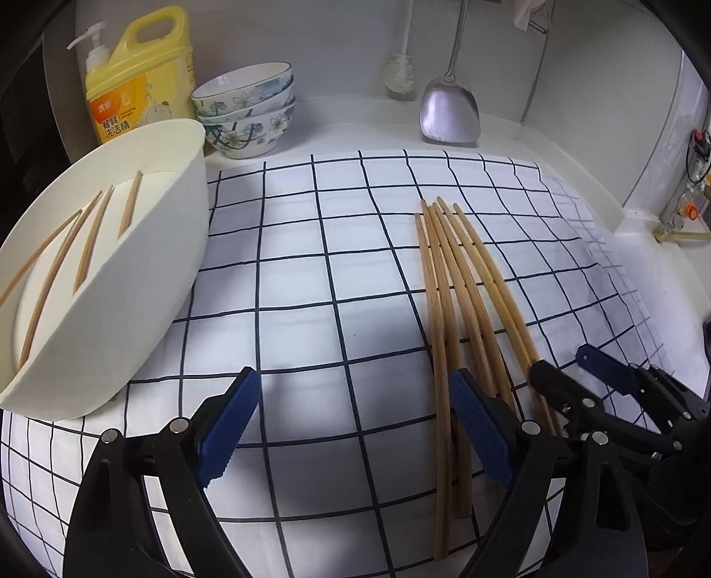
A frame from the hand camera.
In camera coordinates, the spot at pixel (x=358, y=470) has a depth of 11cm.
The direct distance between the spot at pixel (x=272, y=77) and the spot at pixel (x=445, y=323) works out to 27cm.
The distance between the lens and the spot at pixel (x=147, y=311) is 11cm.
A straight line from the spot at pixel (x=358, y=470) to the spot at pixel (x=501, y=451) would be 7cm long.
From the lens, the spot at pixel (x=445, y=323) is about 16cm away.
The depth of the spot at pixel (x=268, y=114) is 22cm.
